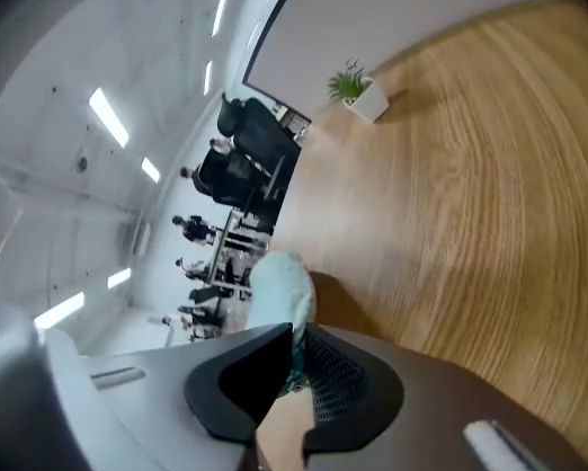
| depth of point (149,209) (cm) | 415.7 |
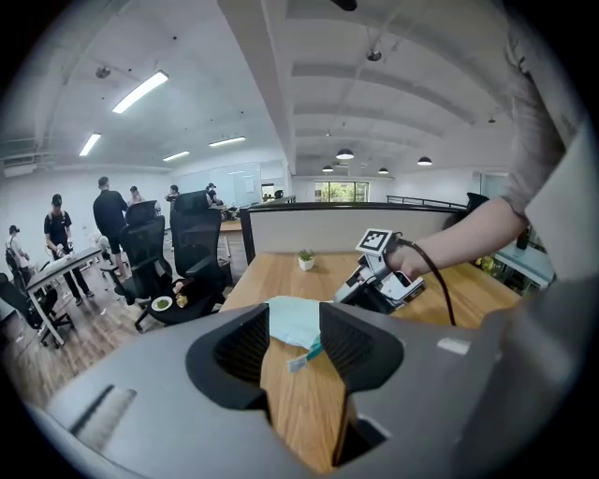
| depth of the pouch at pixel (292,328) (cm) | 30.0 |
